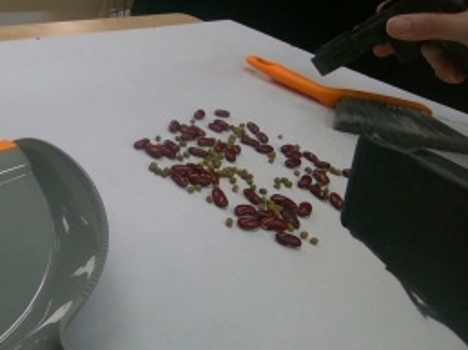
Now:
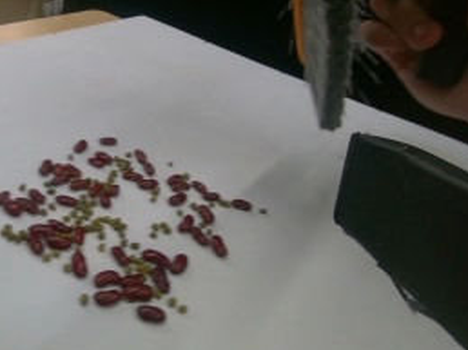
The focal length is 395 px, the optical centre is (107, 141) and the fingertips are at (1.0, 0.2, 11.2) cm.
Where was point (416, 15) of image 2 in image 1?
out of view
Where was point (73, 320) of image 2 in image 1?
[222, 235]
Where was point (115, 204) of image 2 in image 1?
[238, 159]
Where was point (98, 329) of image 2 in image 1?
[245, 245]
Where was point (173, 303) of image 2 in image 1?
[304, 236]
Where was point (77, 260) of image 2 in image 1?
[217, 194]
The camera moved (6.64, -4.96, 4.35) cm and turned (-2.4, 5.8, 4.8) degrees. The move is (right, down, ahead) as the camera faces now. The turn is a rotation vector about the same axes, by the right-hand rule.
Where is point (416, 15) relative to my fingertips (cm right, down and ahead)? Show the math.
In image 1: out of view, so can't triangulate
Estimated depth ≈ 24.3 cm
Right of the camera ≈ 19.2 cm
Down from the camera ≈ -7.9 cm
From the fingertips = (right, down, depth) - fingertips = (19.2, -7.9, 24.3) - (1.0, 0.2, 11.2) = (18.2, -8.1, 13.1) cm
Between the fingers? no
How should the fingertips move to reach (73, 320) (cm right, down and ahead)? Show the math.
In image 1: (222, 235)
Lens distortion: small
Without the rotation = (222, 235) rotated by (2.4, -5.8, -4.8) degrees = (185, 208)
Disparity in x = 185 - 73 = 112 px
Pixels from centre = 185 - 107 = 78 px
Depth = (focal length * move right - pixels from centre * move ahead) / disparity = (395 * 6.64 - 78 * 4.35) / 112 = (2622.8 - 339.3) / 112 = 2283.5 / 112 = 20.4 cm
Right of the camera = (x - centre x) * depth / focal length = (73 - 107) * 20.4 / 395 = -1.8 cm
Down from the camera = (y - centre y) * depth / focal length = (320 - 141) * 20.4 / 395 = 9.2 cm
From the fingertips = (right, down, depth) - fingertips = (-1.8, 9.2, 20.4) - (1.0, 0.2, 11.2) = (-2.8, 9.0, 9.2) cm
Between the fingers? no
